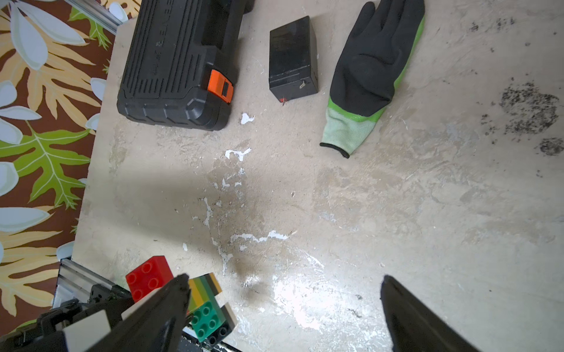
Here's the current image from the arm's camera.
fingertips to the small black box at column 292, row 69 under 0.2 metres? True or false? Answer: false
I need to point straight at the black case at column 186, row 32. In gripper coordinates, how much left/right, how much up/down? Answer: The sideways and vertical offset from the gripper's axis to the black case at column 186, row 32 is 18.0 centimetres to the left and 14.6 centimetres up.
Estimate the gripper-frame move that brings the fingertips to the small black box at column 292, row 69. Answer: Move 1.6 centimetres to the right, 8.8 centimetres up and 27.5 centimetres forward.
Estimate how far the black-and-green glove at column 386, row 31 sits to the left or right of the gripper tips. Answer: 14.7 centimetres to the right, approximately.
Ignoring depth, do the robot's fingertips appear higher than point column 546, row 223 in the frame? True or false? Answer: False.
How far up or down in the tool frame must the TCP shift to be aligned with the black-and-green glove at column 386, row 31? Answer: Shift 13.3 centimetres up.
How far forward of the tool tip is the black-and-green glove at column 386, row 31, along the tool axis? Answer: 27.3 centimetres from the fingertips.
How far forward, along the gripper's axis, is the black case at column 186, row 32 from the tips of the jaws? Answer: About 38.1 centimetres, forward only.
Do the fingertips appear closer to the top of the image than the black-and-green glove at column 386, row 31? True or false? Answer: False.
